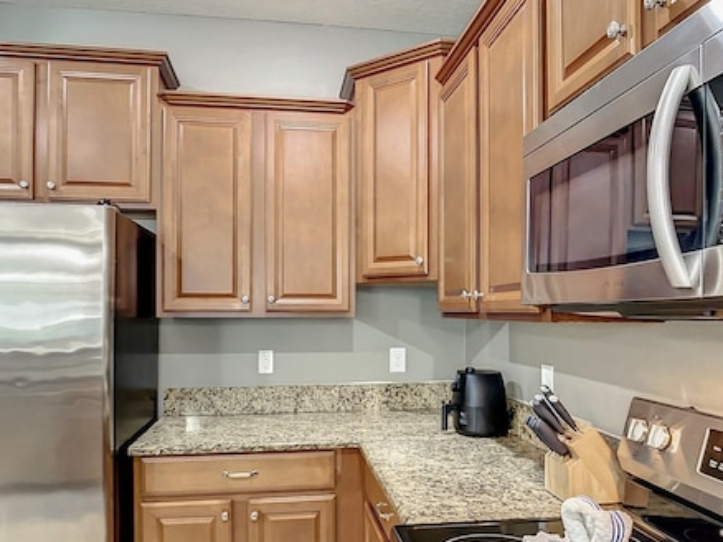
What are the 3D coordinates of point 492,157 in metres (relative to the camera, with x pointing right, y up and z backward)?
(0.38, 0.33, -1.78)

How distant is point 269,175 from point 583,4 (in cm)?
161

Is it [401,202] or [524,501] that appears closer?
[524,501]

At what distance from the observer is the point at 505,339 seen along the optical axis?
250cm

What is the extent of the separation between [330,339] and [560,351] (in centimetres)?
119

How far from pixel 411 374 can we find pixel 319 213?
908 millimetres

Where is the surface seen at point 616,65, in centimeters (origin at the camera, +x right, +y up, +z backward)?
(45, 36, -110)

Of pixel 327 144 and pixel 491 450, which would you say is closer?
pixel 491 450

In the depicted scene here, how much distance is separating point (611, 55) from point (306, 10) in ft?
6.52

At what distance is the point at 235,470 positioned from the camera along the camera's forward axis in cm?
219

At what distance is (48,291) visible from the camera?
1.97 m

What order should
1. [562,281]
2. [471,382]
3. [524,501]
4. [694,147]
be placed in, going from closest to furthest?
1. [694,147]
2. [562,281]
3. [524,501]
4. [471,382]

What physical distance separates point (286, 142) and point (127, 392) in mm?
1200

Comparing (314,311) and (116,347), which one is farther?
(314,311)

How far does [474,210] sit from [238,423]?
1.38 metres

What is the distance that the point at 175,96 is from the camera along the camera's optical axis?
2541mm

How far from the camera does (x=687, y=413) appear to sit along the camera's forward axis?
1220 millimetres

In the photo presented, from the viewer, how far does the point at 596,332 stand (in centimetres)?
179

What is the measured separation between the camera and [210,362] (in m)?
2.78

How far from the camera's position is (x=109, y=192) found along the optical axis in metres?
2.48

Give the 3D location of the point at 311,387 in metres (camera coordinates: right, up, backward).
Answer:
(-0.24, -0.55, -2.82)

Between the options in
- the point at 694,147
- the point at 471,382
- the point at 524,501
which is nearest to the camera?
the point at 694,147

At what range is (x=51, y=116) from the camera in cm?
246
